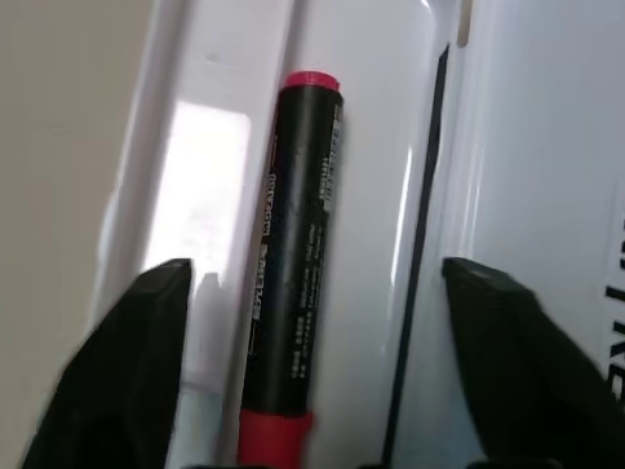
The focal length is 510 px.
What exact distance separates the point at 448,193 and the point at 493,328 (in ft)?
0.172

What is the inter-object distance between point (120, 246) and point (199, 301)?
0.096ft

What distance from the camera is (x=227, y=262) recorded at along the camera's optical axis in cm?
14.8

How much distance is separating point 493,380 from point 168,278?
7.0 centimetres

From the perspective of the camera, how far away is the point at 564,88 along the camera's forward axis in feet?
0.416

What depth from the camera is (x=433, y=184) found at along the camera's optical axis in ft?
0.496

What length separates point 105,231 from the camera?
0.490ft

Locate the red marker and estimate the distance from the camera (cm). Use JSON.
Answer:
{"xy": [295, 288], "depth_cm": 13.7}

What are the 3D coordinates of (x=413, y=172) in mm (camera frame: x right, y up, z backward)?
(30, 18, -154)

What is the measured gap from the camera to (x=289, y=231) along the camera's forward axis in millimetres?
138

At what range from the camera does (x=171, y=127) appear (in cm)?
15.1

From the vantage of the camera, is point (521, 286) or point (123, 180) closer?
point (521, 286)

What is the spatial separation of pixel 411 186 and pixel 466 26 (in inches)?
2.04

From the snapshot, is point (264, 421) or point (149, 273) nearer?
point (149, 273)

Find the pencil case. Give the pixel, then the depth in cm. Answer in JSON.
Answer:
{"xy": [375, 106], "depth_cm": 15.6}

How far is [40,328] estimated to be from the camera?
145 millimetres

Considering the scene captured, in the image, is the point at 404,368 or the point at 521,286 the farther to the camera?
the point at 404,368

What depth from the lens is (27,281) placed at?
14.6cm

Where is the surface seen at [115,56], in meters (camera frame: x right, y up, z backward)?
(-0.061, 0.055, -0.155)
